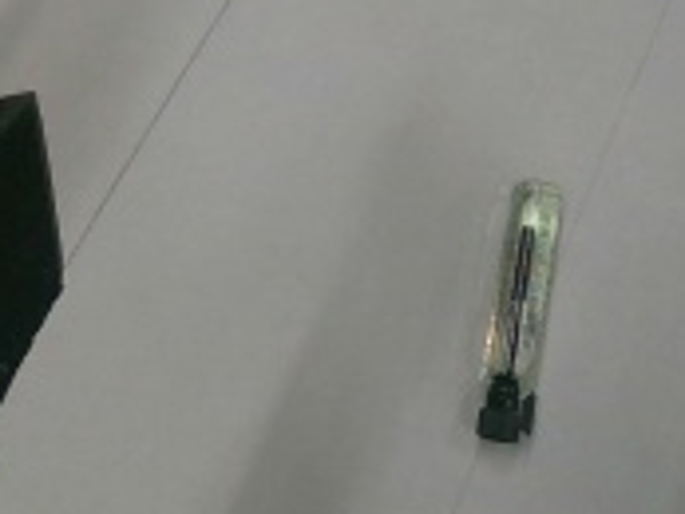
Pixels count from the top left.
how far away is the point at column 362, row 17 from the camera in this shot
19.8 cm
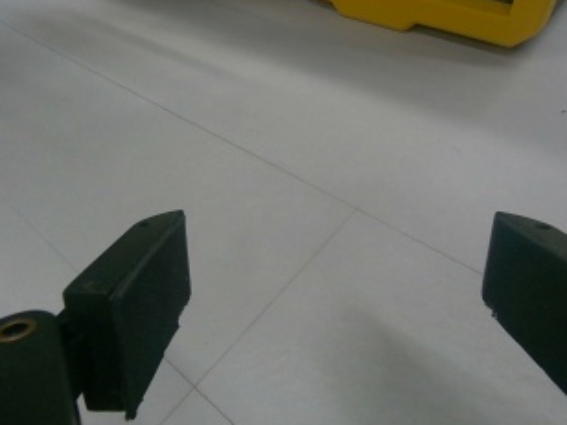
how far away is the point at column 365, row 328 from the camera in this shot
13.9 cm
